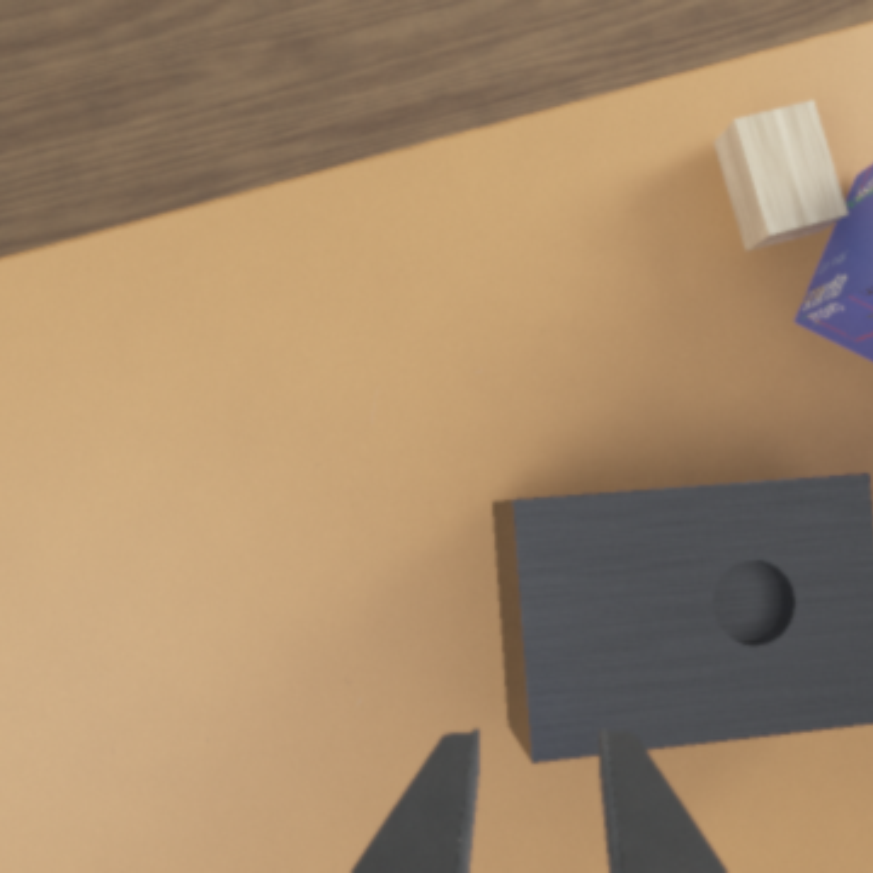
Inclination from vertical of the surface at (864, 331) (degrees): 0
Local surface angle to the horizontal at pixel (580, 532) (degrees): 0
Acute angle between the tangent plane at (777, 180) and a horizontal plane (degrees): 0
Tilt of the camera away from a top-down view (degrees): 5
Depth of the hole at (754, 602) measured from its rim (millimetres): 12
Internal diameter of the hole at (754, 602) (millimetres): 30
